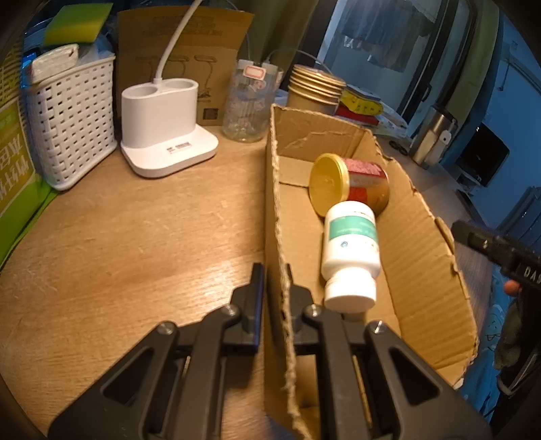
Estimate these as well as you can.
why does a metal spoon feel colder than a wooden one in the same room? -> metal conducts heat away from your hand faster than wood does.
Identify the one closer to the camera: the wooden table at [118, 244] or the gold lid at [326, 184]. -> the wooden table
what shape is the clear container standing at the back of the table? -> roughly cylindrical
Which sits in front relative to the camera, the spot at pixel [183, 345] or the spot at pixel [363, 293]? -> the spot at pixel [183, 345]
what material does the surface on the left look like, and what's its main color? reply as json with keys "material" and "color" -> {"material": "wood", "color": "brown"}
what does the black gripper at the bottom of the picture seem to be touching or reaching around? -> the edge of the open cardboard box
